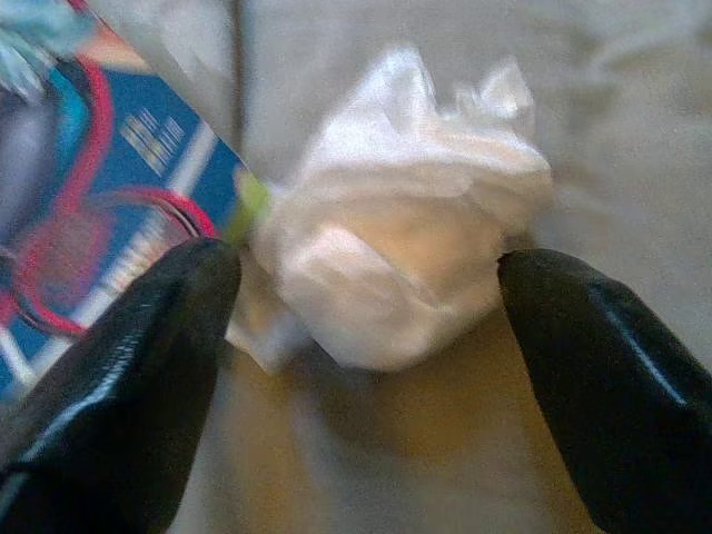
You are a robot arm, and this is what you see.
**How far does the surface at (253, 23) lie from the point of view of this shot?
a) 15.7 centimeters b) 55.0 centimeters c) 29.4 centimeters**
a)

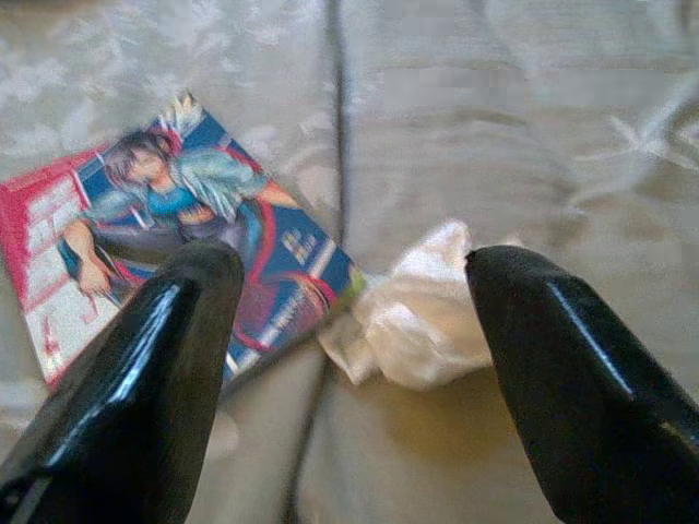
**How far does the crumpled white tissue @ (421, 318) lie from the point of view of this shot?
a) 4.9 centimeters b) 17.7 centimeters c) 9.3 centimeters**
b)

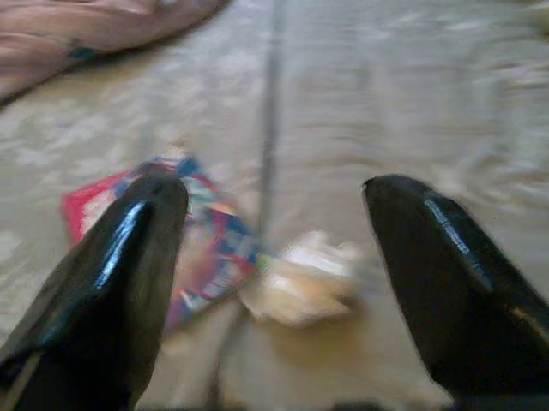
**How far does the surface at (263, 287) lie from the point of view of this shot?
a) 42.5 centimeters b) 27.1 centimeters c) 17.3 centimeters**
b)

